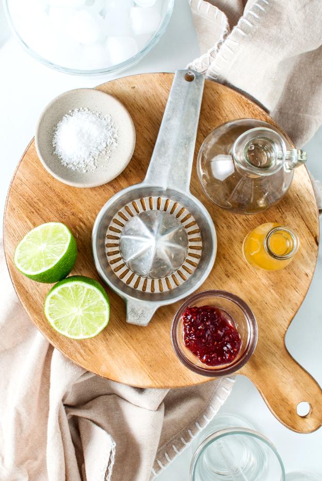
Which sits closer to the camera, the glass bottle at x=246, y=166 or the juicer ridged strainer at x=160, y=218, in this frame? the glass bottle
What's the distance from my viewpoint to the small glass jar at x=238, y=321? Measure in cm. roughly 54.2cm
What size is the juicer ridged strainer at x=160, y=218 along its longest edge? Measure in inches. roughly 8.1in
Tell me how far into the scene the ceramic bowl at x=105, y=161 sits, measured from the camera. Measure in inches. roughly 21.1in
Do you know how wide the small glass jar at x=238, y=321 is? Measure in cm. roughly 6.5cm
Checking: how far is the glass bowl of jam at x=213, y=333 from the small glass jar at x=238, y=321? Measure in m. roughly 0.024m
